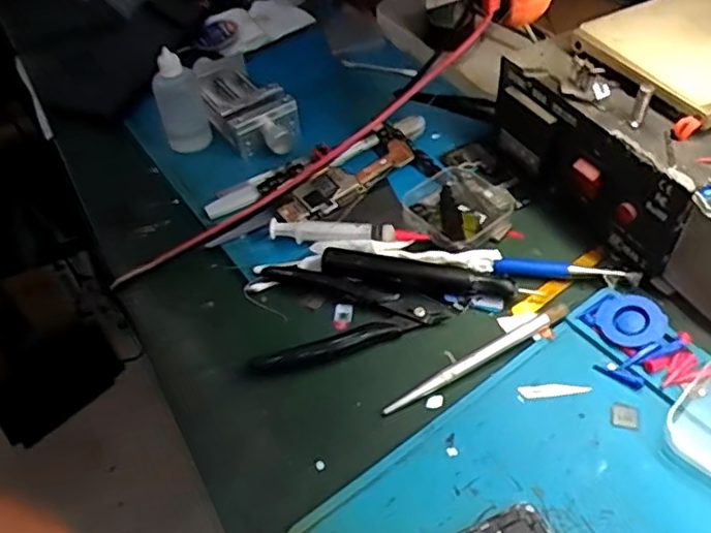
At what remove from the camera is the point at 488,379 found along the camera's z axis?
39.0 centimetres

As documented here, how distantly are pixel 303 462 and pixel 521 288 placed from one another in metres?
0.175

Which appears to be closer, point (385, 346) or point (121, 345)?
point (385, 346)

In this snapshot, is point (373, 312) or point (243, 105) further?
point (243, 105)

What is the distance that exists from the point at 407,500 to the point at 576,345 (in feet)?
0.453

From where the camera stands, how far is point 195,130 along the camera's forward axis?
54.2 centimetres

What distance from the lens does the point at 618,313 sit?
40.2 centimetres

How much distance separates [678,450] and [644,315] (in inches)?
3.18

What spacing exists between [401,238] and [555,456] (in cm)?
17.4

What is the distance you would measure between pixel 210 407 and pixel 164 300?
90 millimetres

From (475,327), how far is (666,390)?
11.1 cm

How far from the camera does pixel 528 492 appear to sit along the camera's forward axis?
345 millimetres

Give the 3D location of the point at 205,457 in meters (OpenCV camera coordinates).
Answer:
(-0.083, 0.106, 0.373)

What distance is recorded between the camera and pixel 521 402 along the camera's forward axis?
0.379 meters

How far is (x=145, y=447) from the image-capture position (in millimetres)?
1208

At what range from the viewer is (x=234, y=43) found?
2.118ft

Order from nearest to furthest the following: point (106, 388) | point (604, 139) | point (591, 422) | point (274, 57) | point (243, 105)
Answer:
point (591, 422) → point (604, 139) → point (243, 105) → point (274, 57) → point (106, 388)

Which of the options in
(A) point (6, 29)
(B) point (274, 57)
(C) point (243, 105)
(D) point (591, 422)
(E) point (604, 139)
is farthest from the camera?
(A) point (6, 29)

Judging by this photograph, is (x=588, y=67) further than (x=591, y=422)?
Yes

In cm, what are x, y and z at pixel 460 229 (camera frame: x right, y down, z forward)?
(7.2, -2.5, 46.1)

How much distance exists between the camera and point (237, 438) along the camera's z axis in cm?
37.7

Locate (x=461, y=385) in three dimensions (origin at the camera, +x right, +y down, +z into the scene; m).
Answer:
(0.061, 0.069, 0.390)

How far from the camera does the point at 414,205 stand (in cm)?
48.3
